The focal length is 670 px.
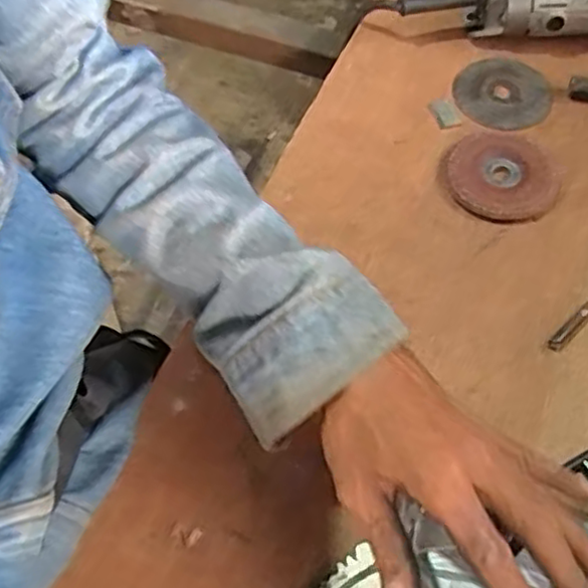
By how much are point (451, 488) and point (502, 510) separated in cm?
3.1

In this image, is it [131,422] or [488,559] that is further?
[131,422]

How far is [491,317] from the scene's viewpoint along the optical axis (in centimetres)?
45.4

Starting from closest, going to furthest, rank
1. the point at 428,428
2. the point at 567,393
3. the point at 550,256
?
the point at 428,428 → the point at 567,393 → the point at 550,256

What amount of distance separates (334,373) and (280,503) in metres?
0.102

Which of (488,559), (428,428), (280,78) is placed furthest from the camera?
(280,78)

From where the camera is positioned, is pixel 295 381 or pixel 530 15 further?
pixel 530 15

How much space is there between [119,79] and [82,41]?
3.1cm

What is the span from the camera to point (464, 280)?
469 millimetres

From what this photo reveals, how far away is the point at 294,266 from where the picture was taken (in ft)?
1.216

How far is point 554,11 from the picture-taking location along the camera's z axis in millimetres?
548

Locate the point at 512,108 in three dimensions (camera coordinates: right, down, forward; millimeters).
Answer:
(189, -161, 549)

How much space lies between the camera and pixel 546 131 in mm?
527

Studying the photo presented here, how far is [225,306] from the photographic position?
15.18 inches

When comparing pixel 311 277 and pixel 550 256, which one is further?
pixel 550 256

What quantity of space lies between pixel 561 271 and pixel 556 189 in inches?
2.94

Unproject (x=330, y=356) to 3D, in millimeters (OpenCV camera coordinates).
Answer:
(20, 32, 355)

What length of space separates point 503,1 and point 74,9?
38.4 cm

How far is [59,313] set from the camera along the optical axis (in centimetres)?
37.5

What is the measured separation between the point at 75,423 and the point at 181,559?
0.099 m

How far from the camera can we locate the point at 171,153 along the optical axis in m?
0.384

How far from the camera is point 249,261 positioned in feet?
1.196

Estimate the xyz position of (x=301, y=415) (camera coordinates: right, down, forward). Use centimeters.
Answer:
(0.5, 6.3, 35.5)
